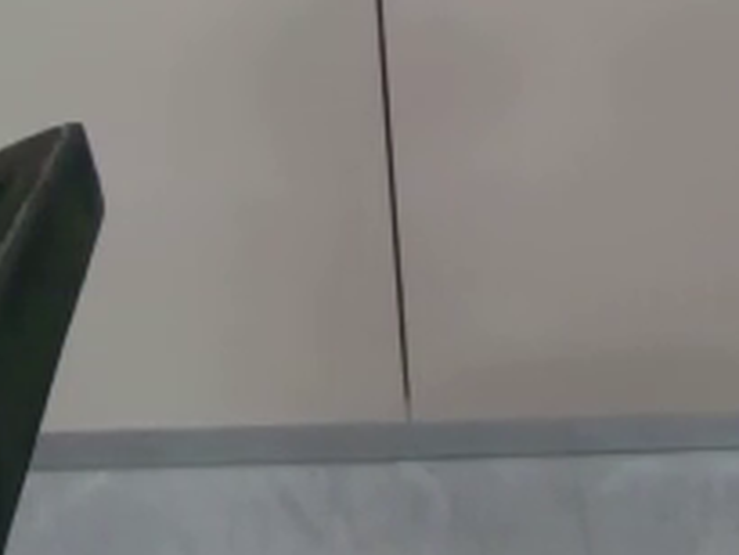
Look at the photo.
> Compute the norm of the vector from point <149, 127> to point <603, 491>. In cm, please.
Estimated: 44.2 cm.
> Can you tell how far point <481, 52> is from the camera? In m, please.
About 0.576 m.
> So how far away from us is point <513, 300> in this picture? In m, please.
I'd estimate 0.700 m.
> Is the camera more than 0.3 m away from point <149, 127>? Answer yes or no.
Yes.
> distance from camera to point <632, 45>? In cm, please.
Depth: 57.2 cm.
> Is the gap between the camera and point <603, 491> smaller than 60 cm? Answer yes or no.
No.
